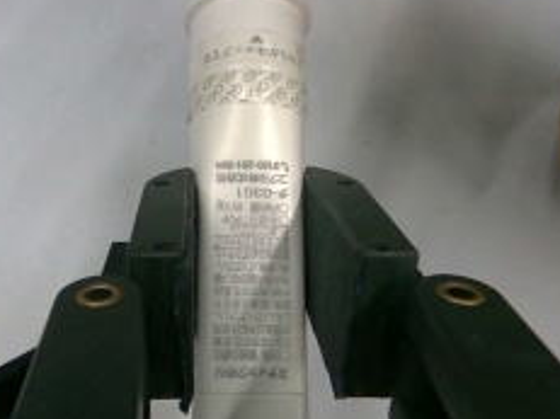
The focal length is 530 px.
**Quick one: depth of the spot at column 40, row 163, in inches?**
approx. 6.5in

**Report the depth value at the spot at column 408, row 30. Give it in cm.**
approx. 21.9cm

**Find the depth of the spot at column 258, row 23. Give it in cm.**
approx. 9.7cm

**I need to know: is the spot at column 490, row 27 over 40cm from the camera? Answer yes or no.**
no

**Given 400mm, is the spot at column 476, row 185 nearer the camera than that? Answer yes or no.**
yes

